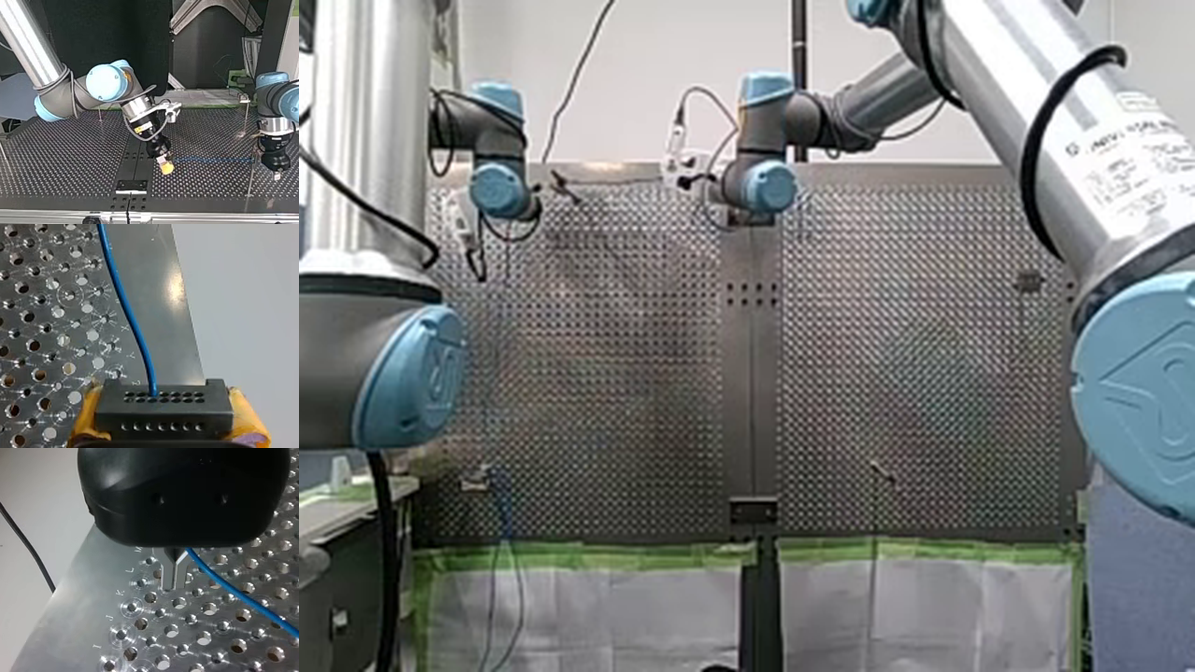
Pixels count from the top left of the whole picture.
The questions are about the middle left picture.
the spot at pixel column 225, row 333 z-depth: 283 mm
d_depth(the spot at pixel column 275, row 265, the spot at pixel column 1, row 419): 52 mm
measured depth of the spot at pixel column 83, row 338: 260 mm
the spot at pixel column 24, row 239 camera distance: 264 mm
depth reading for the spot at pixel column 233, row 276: 290 mm
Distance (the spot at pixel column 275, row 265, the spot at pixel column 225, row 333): 69 mm
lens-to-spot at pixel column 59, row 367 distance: 255 mm
